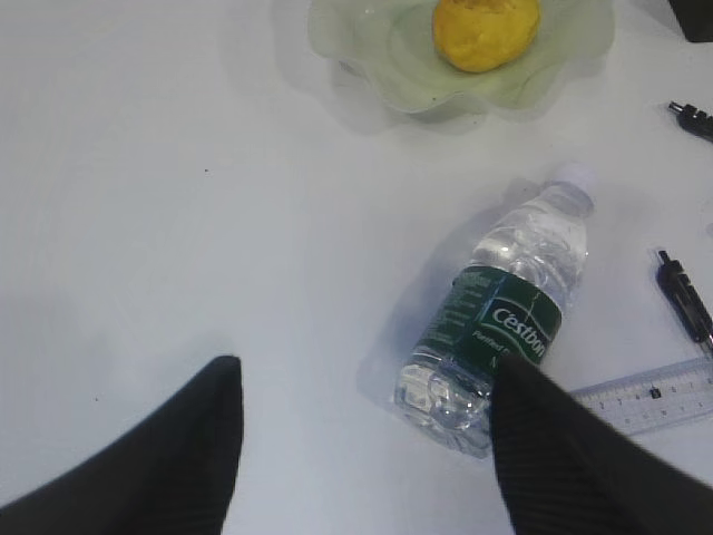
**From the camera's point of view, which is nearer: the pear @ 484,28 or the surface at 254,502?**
surface at 254,502

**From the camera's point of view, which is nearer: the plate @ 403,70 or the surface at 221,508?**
surface at 221,508

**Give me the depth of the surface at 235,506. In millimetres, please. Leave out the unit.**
295

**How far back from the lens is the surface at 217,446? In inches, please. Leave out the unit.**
3.9

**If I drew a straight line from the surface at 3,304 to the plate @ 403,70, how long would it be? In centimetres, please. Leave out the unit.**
31.7

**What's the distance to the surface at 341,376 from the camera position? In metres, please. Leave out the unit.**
0.322

